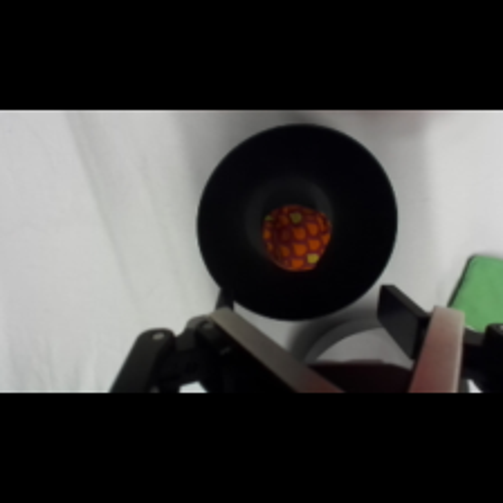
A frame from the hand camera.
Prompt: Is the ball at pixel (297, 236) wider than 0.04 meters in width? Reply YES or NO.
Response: YES

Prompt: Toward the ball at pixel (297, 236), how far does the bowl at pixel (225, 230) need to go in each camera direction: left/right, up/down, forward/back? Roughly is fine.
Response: Right by 0.07 meters, down by 0.01 meters, forward by 0.00 meters

